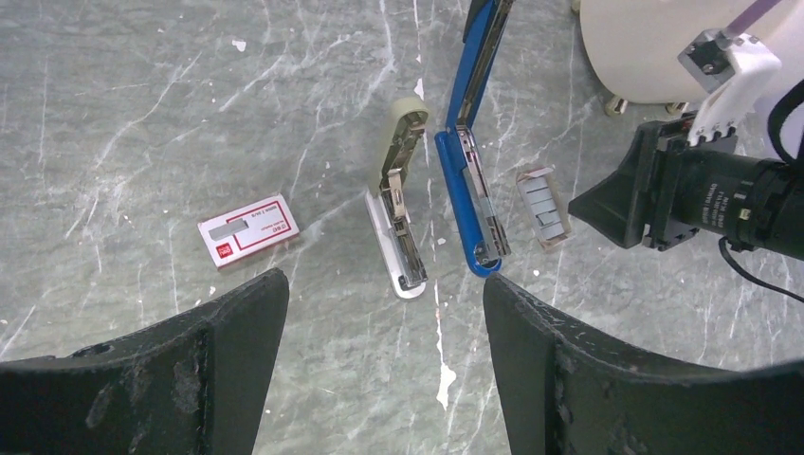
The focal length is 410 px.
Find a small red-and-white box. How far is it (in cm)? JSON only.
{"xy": [255, 227], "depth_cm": 32.4}
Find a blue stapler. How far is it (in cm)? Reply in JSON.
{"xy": [484, 241], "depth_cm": 39.3}
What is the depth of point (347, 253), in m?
0.36
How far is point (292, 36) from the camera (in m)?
0.39
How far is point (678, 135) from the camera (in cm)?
28.8
